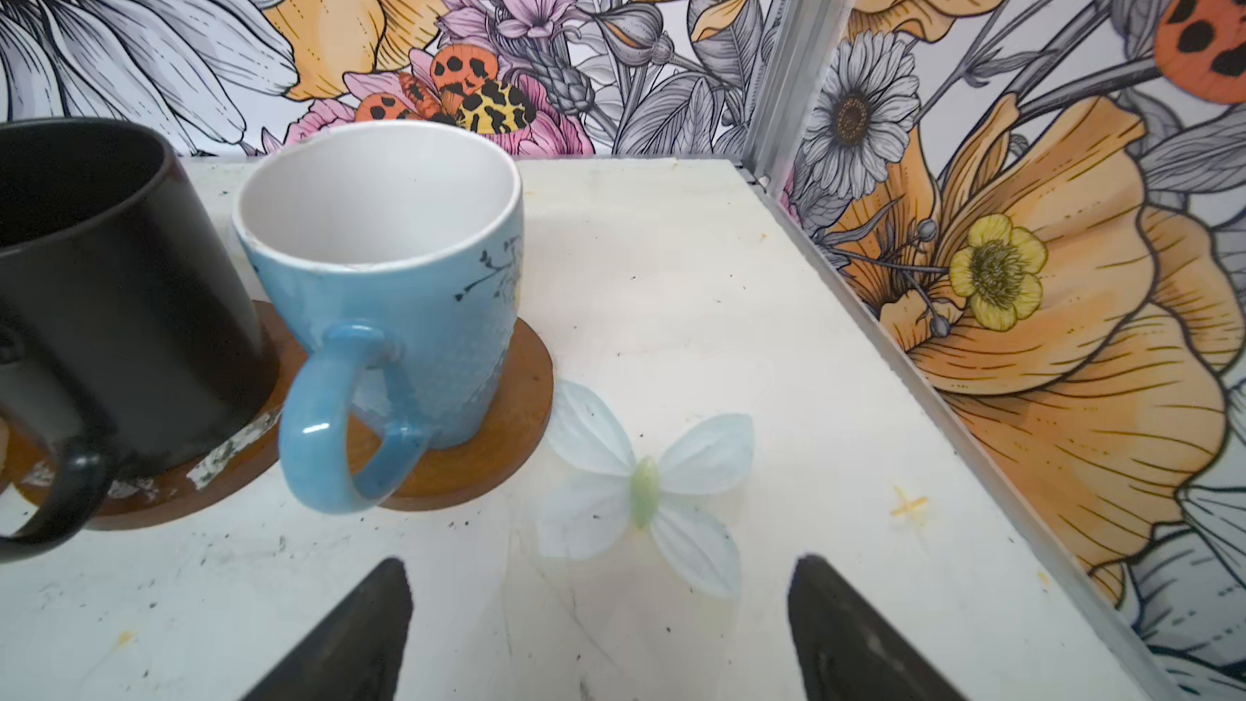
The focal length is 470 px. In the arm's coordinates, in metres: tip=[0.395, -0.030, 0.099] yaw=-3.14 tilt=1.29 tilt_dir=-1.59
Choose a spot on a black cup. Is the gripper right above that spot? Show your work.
Black cup: at (100, 325)
Spot straight below the gripper: (571, 693)
Gap right in the image ≈ -0.149 m
Gap up in the image ≈ 0.069 m
Image right, in the arm's axes = (cos(yaw), sin(yaw)) = (cos(-3.14), sin(-3.14)) = (-1.000, -0.002)
Image up, in the arm's axes = (-sin(yaw), cos(yaw)) = (0.002, -1.000)
Move = gap right × image right + gap up × image up = -0.149 × (-1.000, -0.002) + 0.069 × (0.002, -1.000) = (0.149, -0.069) m
Goal = tip + move = (0.395, -0.030) + (0.149, -0.069) = (0.544, -0.099) m
Length of the move = √(0.149² + (-0.069)²) = 0.164 m
Lined up (within 0.02 m)? 0.164 ≥ 0.02, so no
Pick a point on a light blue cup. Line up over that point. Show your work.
Light blue cup: at (376, 216)
Spot straight below the gripper: (571, 693)
Gap right in the image ≈ -0.084 m
Gap up in the image ≈ 0.124 m
Image right, in the arm's axes = (cos(yaw), sin(yaw)) = (cos(-3.14), sin(-3.14)) = (-1.000, -0.002)
Image up, in the arm's axes = (-sin(yaw), cos(yaw)) = (0.002, -1.000)
Move = gap right × image right + gap up × image up = -0.084 × (-1.000, -0.002) + 0.124 × (0.002, -1.000) = (0.084, -0.124) m
Goal = tip + move = (0.395, -0.030) + (0.084, -0.124) = (0.479, -0.154) m
Length of the move = √(0.084² + (-0.124)²) = 0.150 m
Lined up to begin with (within 0.02 m)? 0.150 ≥ 0.02, so no
